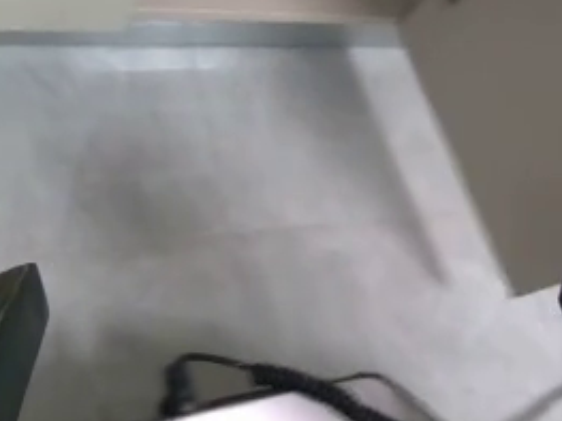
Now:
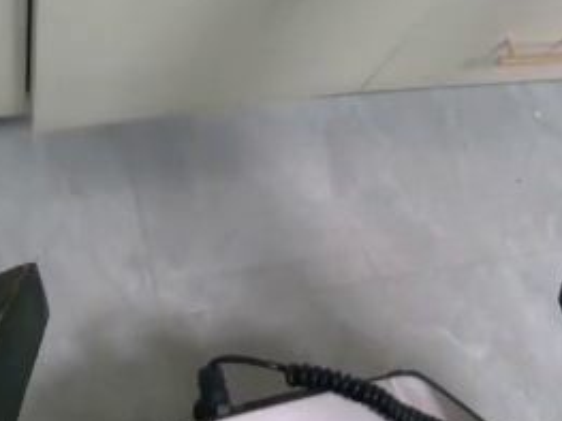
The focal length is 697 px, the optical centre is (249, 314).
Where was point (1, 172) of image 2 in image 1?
[87, 90]
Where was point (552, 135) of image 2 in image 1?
out of view
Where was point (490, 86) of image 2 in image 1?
hidden
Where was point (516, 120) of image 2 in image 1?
hidden
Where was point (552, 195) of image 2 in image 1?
out of view
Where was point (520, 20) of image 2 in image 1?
out of view
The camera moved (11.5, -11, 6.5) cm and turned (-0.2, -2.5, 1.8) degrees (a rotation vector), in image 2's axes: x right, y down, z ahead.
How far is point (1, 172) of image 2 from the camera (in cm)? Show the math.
In image 1: (87, 90)
Lens distortion: small
Corrected for the turn = (87, 90) rotated by (0.2, 2.5, -1.8) degrees = (112, 94)
Parallax in x = 112 − 1 = 111 px
Pixels from centre = 112 − 249 = -137 px
Depth = (focal length × move right − pixels from centre × move ahead) / parallax = (697 × 11.5 − (-137) × 6.5) / 111 = (8015.5 − (-890.5)) / 111 = 8906 / 111 = 80.2 cm
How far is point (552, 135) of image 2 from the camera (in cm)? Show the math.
In image 1: out of view, so can't triangulate
Depth by eye ≈ 108.5 cm
